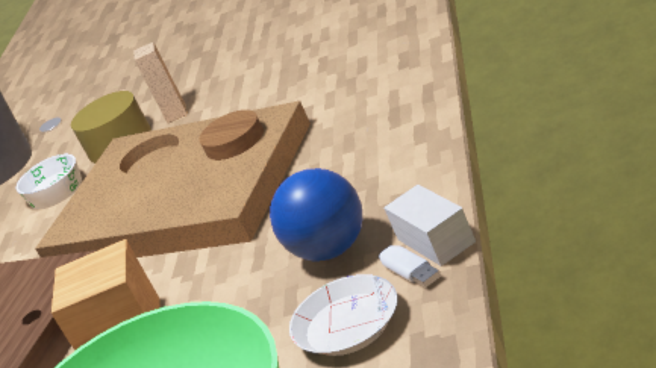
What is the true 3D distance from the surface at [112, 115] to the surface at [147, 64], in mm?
51 mm
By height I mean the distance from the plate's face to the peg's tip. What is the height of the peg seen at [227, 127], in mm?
13 mm
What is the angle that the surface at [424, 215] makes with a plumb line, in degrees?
90°
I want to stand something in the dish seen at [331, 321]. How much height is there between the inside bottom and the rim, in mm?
8 mm
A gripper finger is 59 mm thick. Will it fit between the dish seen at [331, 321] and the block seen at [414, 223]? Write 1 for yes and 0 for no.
0
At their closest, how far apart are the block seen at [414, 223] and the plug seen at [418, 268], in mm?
4 mm
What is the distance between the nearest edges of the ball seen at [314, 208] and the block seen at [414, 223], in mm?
15 mm
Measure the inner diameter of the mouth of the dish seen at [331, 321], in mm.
62 mm
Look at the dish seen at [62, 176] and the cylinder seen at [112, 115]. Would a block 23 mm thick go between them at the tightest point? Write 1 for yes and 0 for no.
0
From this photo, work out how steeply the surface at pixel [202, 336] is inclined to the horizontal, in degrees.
63°
